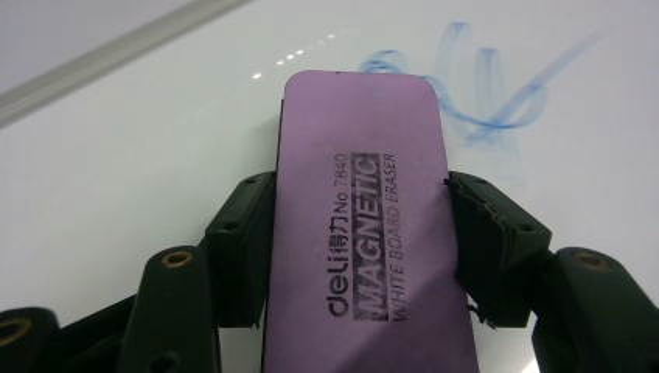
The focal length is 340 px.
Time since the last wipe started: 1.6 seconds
Input: depth from camera for the purple magnetic whiteboard eraser near (x=366, y=226)
Report lengths in cm. Round it.
Output: 8 cm
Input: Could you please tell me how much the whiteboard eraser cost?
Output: I'm sorry, but I can't tell the eraser's price from this photo.
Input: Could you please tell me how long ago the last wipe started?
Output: 1.6 seconds ago.
Input: Range to pixel (x=310, y=165) in cm? Round it.
Output: 9 cm
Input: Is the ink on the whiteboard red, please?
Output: No, it isn't red.
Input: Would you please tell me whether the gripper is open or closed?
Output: The gripper is closed on the eraser, holding it between its jaws.
Input: Is pixel (x=543, y=306) more in the foreground than the blue scribbles near (x=481, y=94)?
Output: Yes
